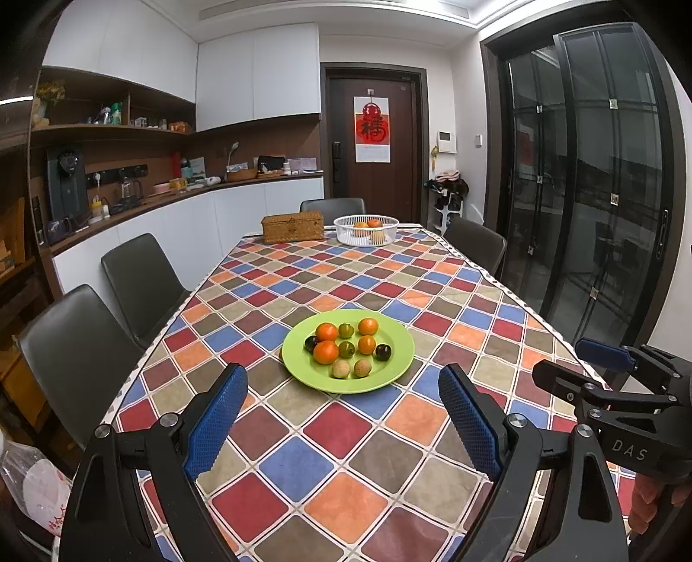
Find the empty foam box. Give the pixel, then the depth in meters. can't see any empty foam box
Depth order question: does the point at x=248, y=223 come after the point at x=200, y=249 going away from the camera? yes
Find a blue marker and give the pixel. blue marker not visible
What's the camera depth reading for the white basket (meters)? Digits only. 0.912
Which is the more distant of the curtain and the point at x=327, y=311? curtain not found
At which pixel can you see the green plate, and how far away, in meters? x=389, y=376, 0.370 m
